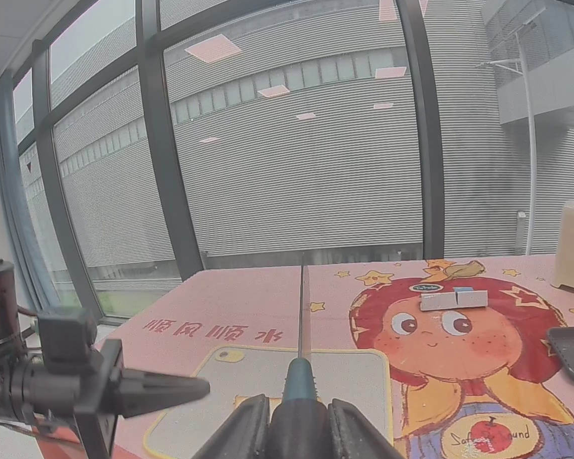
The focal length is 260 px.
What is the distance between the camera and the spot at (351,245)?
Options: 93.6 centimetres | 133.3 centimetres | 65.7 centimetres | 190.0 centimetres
133.3 centimetres
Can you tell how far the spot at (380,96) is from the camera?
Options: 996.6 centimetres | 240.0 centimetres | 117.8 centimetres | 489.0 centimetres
117.8 centimetres
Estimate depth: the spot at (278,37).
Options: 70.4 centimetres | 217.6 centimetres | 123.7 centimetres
123.7 centimetres
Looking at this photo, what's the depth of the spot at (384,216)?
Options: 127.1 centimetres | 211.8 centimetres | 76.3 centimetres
127.1 centimetres
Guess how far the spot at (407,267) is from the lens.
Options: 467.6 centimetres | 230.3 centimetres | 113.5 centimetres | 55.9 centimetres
55.9 centimetres
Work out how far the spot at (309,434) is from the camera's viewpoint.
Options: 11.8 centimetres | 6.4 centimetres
6.4 centimetres
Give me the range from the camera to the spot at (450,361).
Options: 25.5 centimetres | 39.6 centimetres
25.5 centimetres
